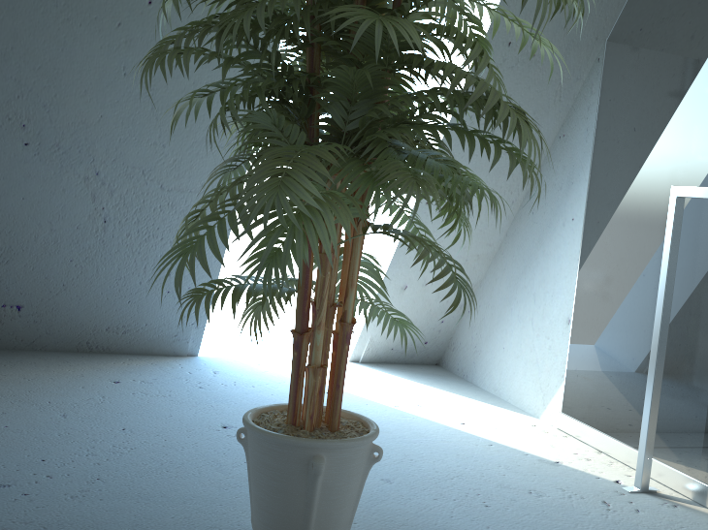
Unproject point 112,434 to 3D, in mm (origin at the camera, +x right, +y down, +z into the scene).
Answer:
(-669, 471, 2440)

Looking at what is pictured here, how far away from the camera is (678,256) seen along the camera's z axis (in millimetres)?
2498

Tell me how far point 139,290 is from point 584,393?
1.67 m

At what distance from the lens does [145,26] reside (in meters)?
2.56

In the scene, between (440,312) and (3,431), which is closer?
(3,431)

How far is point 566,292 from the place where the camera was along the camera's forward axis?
303 centimetres

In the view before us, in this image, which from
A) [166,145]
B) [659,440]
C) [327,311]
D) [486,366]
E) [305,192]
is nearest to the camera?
[305,192]

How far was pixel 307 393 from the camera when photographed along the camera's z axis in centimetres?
176

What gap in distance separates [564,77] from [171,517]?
199 cm

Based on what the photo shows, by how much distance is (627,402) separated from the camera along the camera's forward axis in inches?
105

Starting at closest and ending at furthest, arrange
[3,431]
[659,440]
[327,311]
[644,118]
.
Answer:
[327,311]
[3,431]
[659,440]
[644,118]

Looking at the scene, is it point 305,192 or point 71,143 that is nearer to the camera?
point 305,192

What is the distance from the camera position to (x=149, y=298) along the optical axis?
131 inches

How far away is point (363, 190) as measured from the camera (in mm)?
1558

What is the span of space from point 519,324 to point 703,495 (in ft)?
3.64

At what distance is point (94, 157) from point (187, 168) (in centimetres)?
30

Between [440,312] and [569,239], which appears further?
[440,312]

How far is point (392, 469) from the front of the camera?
7.82ft

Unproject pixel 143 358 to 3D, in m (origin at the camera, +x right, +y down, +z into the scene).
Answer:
(-0.84, 0.37, 3.47)

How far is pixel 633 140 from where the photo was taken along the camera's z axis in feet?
8.95

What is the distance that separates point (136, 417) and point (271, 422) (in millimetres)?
968

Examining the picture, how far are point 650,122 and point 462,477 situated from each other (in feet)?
4.07

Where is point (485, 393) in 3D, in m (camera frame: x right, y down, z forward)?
(0.53, 0.52, 3.47)
